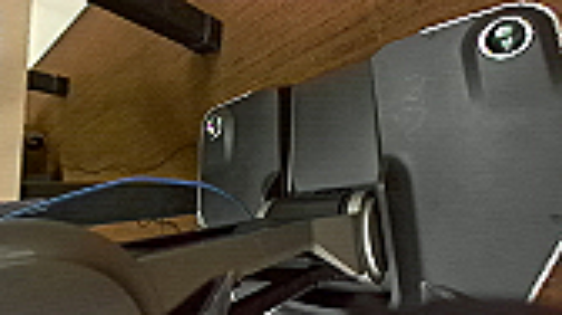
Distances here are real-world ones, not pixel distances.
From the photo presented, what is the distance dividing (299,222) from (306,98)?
14.26 inches

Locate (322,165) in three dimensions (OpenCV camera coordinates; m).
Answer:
(0.078, 0.015, 0.560)

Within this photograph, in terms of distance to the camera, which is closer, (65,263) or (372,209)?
(65,263)

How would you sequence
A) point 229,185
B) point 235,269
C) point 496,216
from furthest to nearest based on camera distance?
point 229,185 → point 496,216 → point 235,269

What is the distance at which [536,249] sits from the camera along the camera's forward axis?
35.6 cm

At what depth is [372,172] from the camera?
1.626 feet

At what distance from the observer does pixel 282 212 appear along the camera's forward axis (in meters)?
0.449

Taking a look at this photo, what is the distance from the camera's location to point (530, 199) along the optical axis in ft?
1.205

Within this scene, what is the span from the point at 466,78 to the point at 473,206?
0.574ft

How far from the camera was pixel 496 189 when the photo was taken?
386 millimetres

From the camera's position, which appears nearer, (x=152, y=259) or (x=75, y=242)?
(x=75, y=242)

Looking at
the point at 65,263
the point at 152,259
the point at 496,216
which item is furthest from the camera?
the point at 496,216

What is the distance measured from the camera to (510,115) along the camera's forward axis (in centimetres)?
38.8

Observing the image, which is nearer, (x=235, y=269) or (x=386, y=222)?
(x=235, y=269)

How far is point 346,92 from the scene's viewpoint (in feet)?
1.879

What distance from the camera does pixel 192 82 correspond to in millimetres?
963

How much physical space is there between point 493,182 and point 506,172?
0.020 m

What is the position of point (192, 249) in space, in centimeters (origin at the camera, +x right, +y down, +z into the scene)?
(-5.7, 5.9, 19.4)

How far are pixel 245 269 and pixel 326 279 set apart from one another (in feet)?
0.476

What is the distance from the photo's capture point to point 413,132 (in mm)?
445

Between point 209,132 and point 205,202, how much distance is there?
6.36 inches

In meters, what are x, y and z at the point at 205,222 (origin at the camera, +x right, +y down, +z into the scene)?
(-0.167, 0.146, 0.678)

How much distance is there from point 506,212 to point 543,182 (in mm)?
53
